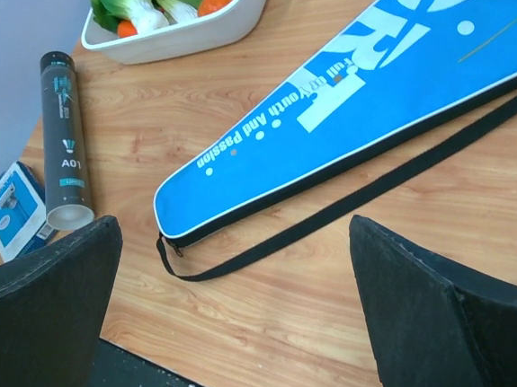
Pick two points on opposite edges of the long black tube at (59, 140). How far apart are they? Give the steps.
Actual size ~ 6.3 cm
Opposite edges: (44, 142), (84, 139)
Apparent size = sqrt((84 - 44)**2 + (142 - 139)**2) = 40 px
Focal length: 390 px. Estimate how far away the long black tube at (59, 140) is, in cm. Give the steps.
Depth = focal length * actual size / apparent size = 390 * 6.3 / 40 = 61.4 cm
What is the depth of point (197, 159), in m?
0.502
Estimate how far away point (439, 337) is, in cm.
8.3
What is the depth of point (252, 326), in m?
0.415
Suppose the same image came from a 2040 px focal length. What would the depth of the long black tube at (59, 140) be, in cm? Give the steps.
Depth = focal length * actual size / apparent size = 2040 * 6.3 / 40 = 321.3 cm
